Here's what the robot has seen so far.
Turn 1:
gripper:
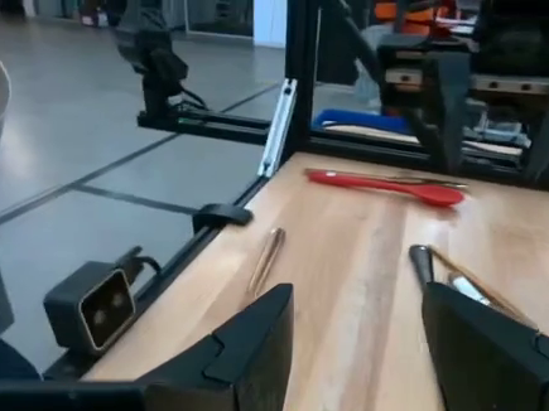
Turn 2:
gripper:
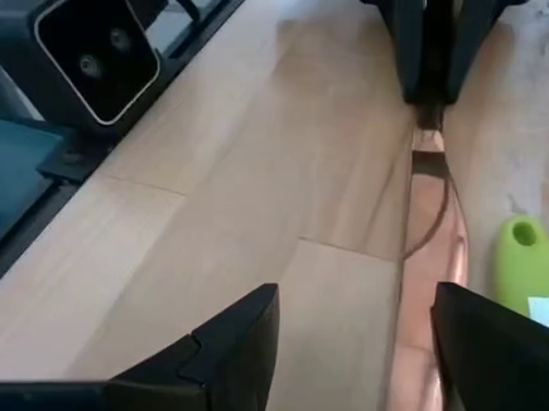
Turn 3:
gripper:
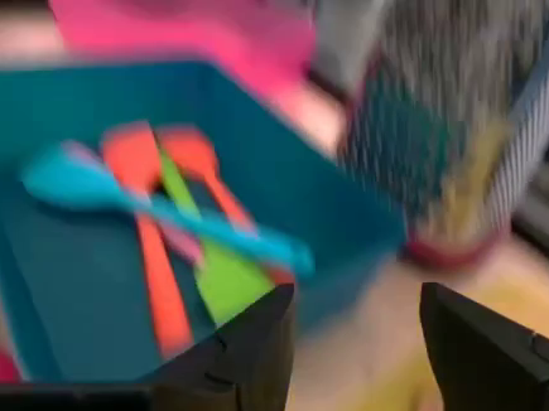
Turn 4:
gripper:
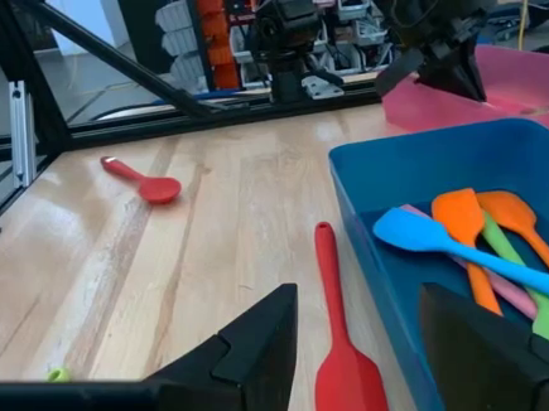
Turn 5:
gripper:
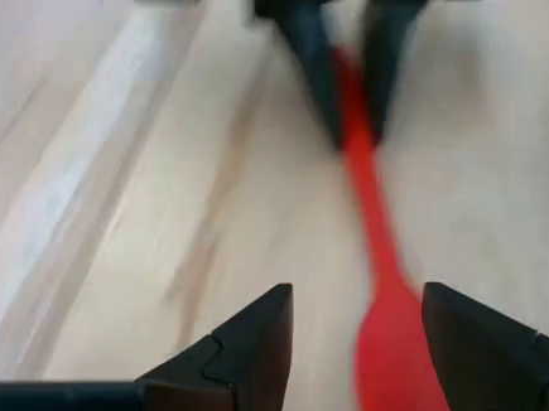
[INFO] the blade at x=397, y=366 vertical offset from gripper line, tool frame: 1.3 in down
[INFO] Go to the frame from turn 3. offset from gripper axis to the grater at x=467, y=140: 3.1 in right, 0.8 in up
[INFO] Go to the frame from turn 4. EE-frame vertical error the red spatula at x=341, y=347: 4.1 in down
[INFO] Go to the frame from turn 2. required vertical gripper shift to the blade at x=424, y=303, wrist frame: 0.2 in down
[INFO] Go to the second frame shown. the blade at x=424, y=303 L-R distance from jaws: 0.8 in right
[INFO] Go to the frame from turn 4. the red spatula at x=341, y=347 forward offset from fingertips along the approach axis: 4.7 in
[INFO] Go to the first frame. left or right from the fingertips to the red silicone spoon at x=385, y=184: Right
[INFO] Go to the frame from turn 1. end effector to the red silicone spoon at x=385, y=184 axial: 16.6 in
